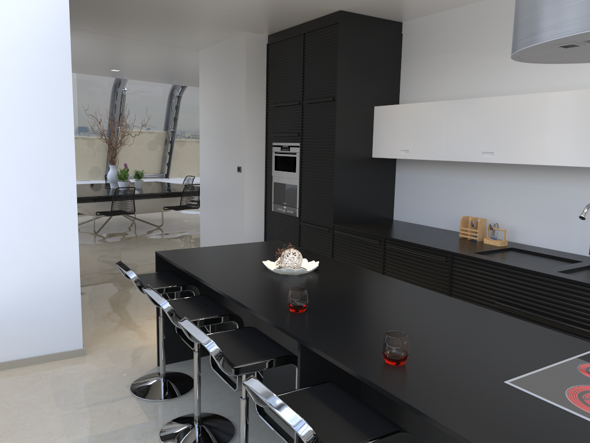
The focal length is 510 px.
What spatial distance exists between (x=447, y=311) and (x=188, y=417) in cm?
163

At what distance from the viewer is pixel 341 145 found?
5.05 meters

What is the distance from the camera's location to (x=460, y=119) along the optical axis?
430cm

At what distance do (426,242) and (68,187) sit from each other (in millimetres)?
2800

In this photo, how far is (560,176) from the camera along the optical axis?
395 centimetres

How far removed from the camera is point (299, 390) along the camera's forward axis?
1.85 m

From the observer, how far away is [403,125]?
16.0ft

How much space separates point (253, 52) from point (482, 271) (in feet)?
12.3

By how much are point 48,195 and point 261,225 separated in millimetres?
3004

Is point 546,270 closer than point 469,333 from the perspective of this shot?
No

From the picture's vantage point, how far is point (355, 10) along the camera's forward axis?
4.85m

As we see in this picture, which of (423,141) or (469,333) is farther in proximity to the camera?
(423,141)

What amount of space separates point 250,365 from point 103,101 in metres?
10.8

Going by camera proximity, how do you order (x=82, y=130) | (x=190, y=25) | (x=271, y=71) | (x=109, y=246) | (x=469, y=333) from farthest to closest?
(x=82, y=130), (x=109, y=246), (x=271, y=71), (x=190, y=25), (x=469, y=333)

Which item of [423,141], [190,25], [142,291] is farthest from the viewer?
[190,25]

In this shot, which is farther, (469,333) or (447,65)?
(447,65)

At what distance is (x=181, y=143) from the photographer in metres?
13.3

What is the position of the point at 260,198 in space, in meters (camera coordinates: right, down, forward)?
(-0.43, -0.28, 6.25)

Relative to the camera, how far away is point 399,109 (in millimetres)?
4895

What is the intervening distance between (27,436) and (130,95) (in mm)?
10231

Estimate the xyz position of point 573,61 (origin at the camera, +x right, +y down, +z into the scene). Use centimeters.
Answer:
(101, -58, 185)

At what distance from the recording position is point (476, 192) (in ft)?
15.1

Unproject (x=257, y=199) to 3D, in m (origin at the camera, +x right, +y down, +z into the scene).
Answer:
(-0.45, -0.27, 6.24)
